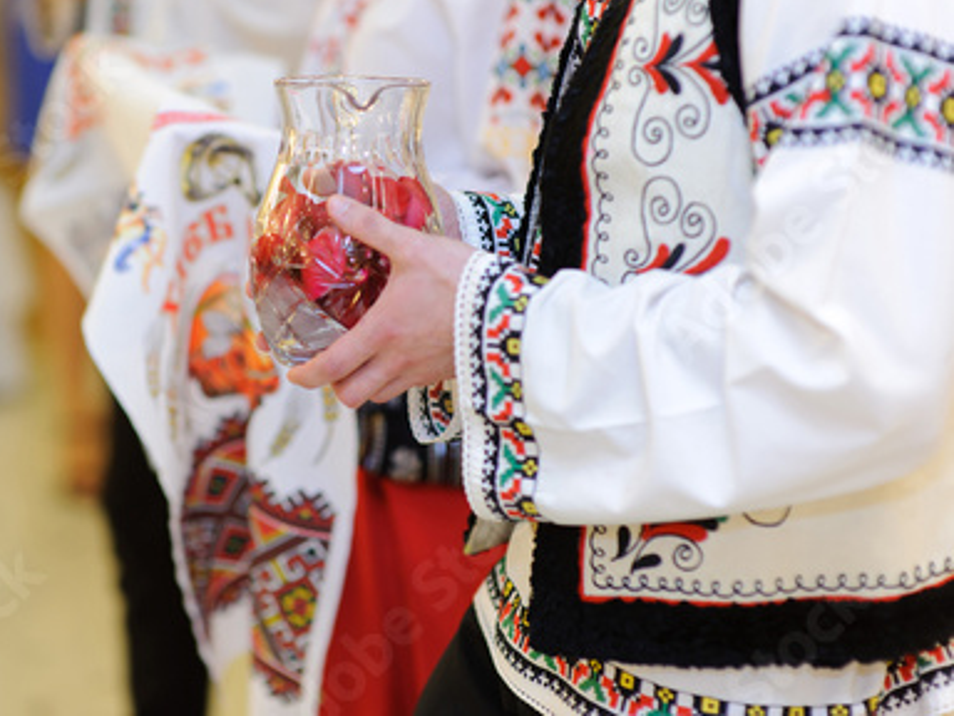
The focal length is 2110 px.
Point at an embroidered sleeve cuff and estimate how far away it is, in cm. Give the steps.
Position in the image: (495, 389)
Edges: (488, 254), (500, 518)
Span in the image = √((500 − 488)² + (518 − 254)²) = 264 px
Real span ≈ 14.9 cm
Depth = focal length × real span ÷ span in the image = 2110 × 14.9 ÷ 264 = 119.1 cm
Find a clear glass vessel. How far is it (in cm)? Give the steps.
Position in the image: (301, 187)
Edges: (284, 364), (373, 78)
Span in the image = √((373 − 284)² + (364 − 78)²) = 300 px
Real span ≈ 18.0 cm
Depth = focal length × real span ÷ span in the image = 2110 × 18.0 ÷ 300 = 126.6 cm
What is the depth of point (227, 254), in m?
1.618
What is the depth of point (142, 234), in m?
1.551
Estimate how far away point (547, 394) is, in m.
1.171
